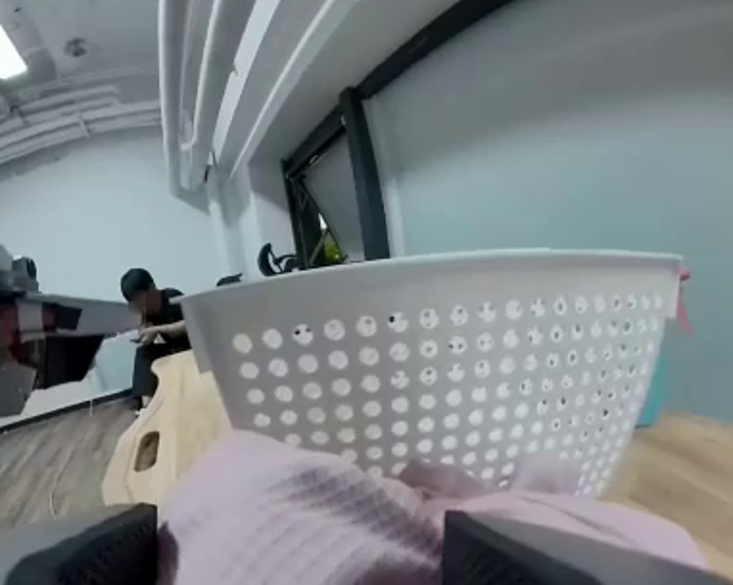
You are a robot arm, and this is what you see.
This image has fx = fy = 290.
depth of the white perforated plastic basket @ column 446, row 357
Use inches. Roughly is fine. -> 6in
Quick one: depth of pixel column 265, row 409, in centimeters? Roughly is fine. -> 14cm
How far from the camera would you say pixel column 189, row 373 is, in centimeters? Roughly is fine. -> 67cm
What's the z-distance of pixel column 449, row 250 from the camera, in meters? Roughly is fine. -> 1.23m
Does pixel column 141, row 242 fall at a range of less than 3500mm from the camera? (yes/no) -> yes
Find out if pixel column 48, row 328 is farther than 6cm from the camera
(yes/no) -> yes
